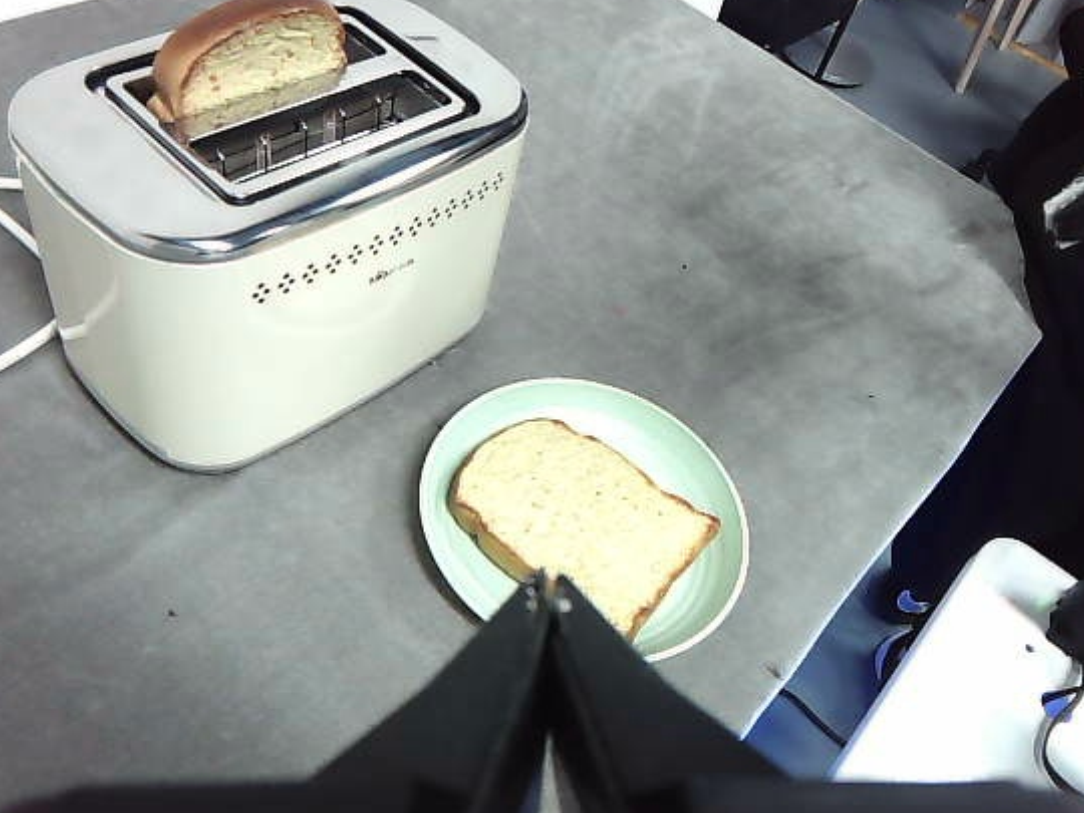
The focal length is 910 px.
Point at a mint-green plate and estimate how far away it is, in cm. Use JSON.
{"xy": [683, 442], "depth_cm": 60.3}
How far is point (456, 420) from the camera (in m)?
0.57
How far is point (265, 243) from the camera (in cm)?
40.5
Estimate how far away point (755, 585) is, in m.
0.56
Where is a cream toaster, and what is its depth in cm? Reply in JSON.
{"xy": [274, 239], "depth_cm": 40.6}
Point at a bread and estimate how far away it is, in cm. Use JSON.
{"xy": [577, 516], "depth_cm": 52.9}
